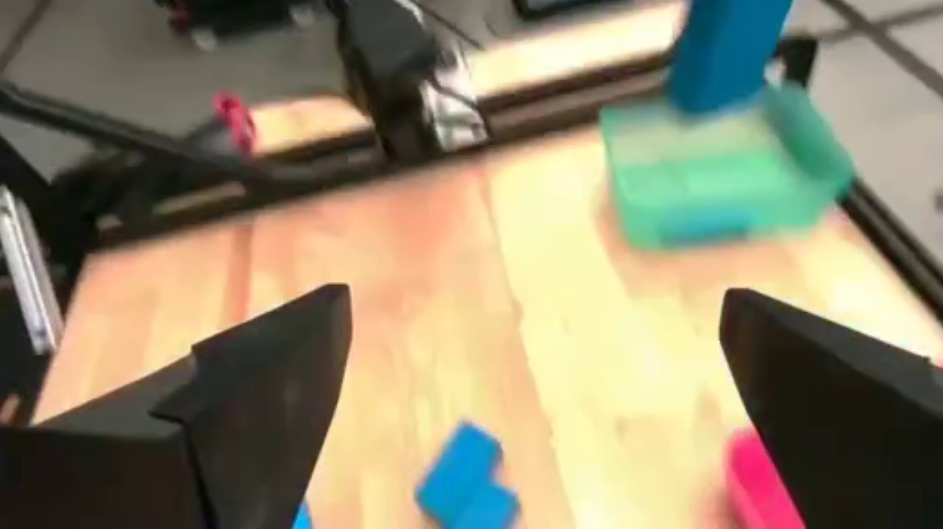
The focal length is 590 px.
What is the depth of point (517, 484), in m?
0.401
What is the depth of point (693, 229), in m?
0.497
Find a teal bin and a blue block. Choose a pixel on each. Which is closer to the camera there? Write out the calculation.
Teal bin: at (733, 174), depth ≈ 55.5 cm
Blue block: at (459, 475), depth ≈ 38.5 cm
Depths: 38.5 < 55.5
Closer to the camera: blue block
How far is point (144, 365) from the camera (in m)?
0.512
